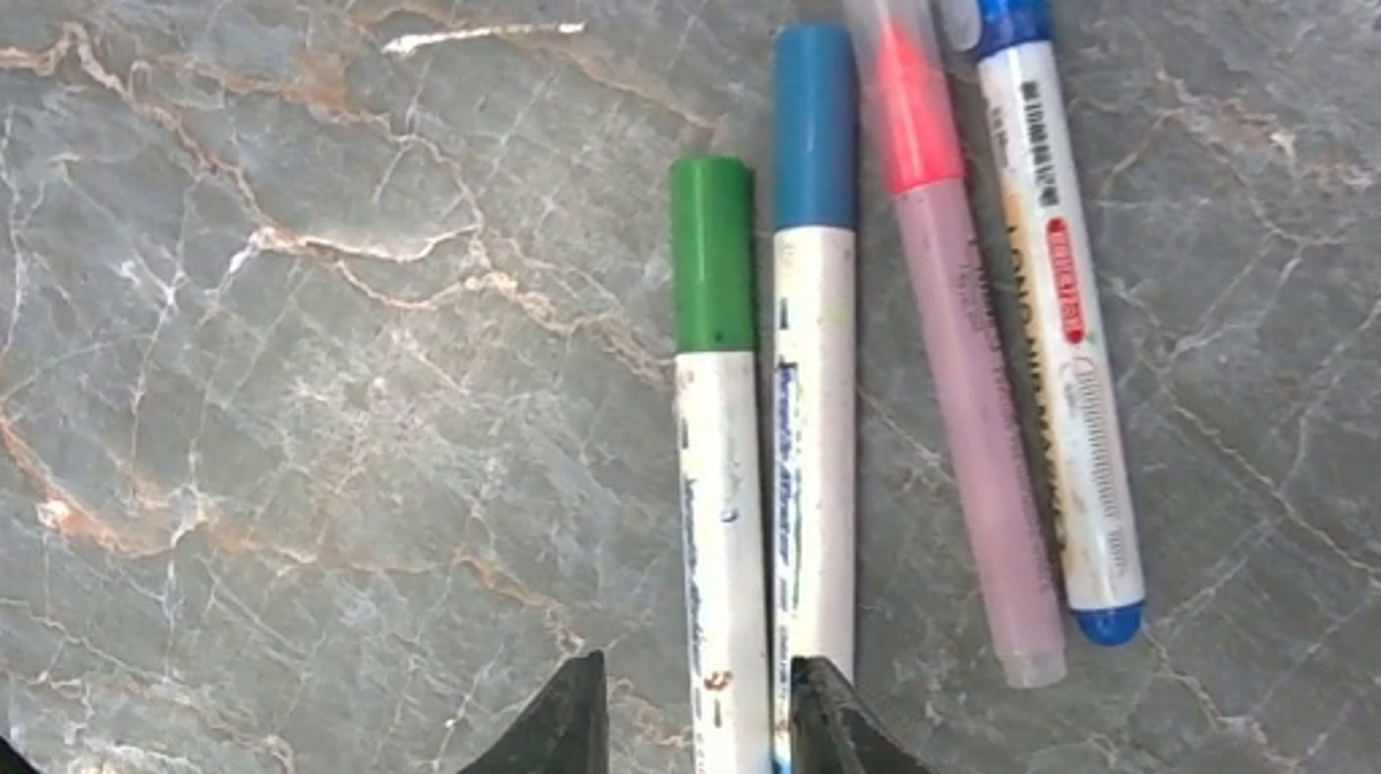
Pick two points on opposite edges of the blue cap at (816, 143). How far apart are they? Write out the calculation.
True span ≈ 3.0 cm
Edge pixels: (816, 25), (816, 225)
Apparent span = 225 - 25 = 200 px
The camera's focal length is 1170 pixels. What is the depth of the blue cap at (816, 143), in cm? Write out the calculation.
Distance = focal length * true span / apparent span = 1170 * 3.0 / 200 = 17.6 cm
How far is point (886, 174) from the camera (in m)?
0.18
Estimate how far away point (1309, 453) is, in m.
0.19
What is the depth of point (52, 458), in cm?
21.3
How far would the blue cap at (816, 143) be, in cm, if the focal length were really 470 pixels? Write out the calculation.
Distance = focal length * true span / apparent span = 470 * 3.0 / 200 = 7.0 cm
